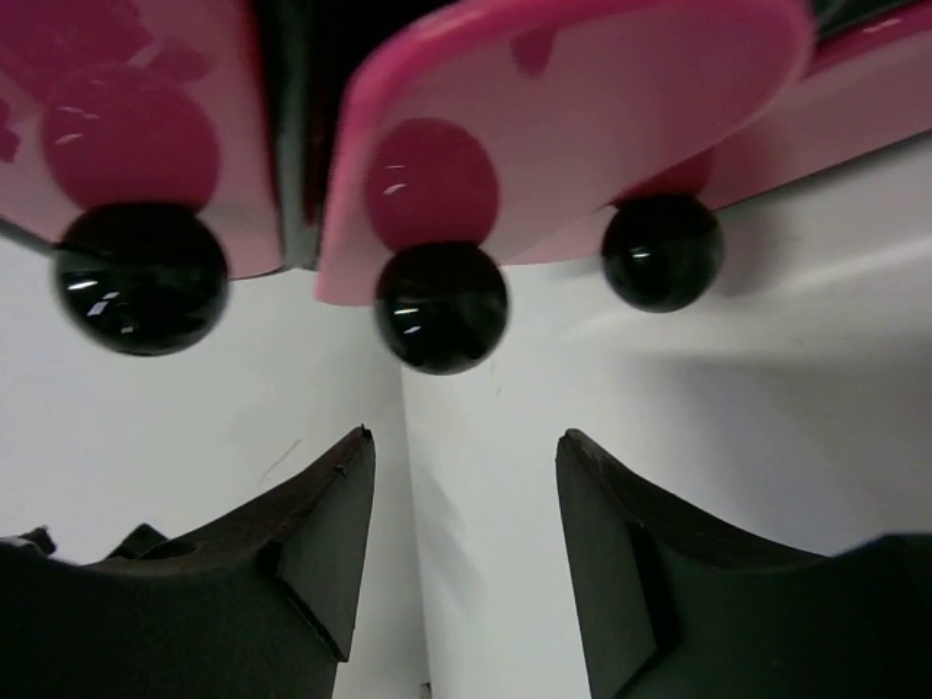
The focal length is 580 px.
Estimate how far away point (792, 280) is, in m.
0.147
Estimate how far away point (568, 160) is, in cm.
8.1
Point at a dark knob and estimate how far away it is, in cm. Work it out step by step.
Pixel: (140, 268)
Opposite edges: (140, 203), (140, 354)
Size in the image = 354 − 203 = 151 px
Actual size ≈ 2.9 cm
Depth = focal length × actual size ÷ size in the image = 580 × 2.9 ÷ 151 = 11.1 cm
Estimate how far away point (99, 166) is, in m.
0.088
